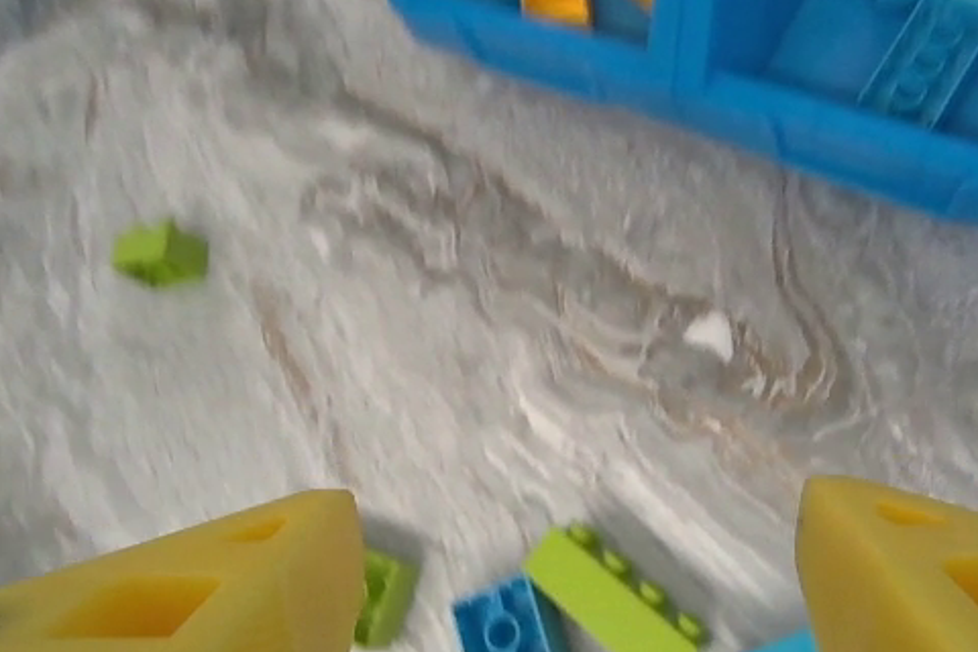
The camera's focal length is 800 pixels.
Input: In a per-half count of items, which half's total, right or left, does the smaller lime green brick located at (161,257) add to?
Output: Left
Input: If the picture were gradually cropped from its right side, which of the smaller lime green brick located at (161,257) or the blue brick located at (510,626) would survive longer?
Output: The smaller lime green brick
